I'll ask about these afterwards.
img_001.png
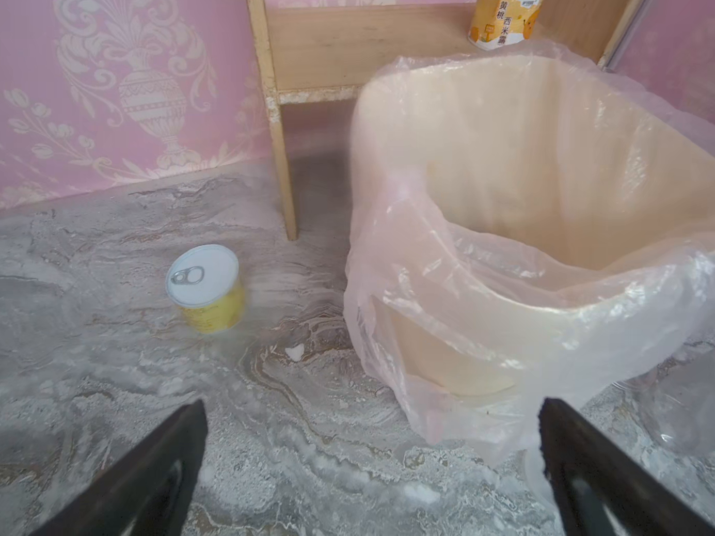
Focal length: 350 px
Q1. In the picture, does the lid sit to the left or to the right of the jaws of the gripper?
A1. left

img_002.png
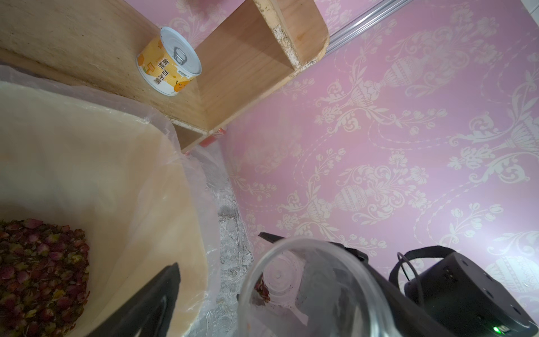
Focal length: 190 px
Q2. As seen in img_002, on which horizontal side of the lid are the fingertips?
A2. right

